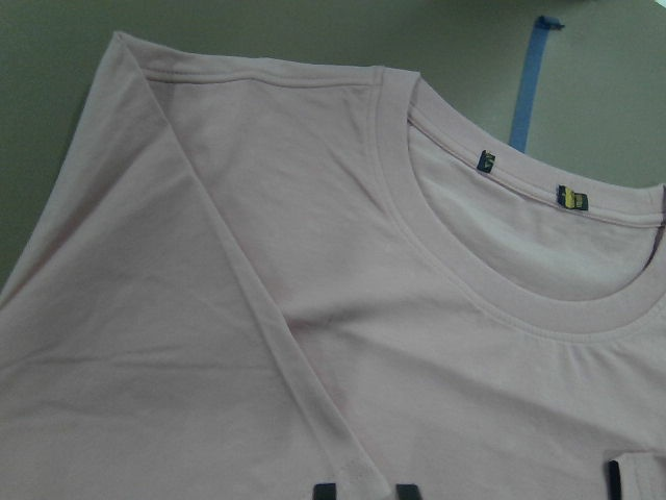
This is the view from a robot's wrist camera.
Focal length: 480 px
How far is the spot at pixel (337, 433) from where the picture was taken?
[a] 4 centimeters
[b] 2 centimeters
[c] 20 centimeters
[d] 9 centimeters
[c] 20 centimeters
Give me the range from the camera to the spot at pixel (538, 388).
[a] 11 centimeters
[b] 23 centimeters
[b] 23 centimeters
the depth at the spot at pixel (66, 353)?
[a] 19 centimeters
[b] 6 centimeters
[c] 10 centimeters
[a] 19 centimeters
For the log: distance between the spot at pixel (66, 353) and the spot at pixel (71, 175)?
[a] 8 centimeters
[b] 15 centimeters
[a] 8 centimeters
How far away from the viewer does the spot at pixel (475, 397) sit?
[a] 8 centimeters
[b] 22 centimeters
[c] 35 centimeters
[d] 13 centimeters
[b] 22 centimeters
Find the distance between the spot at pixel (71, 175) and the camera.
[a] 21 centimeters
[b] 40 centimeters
[a] 21 centimeters
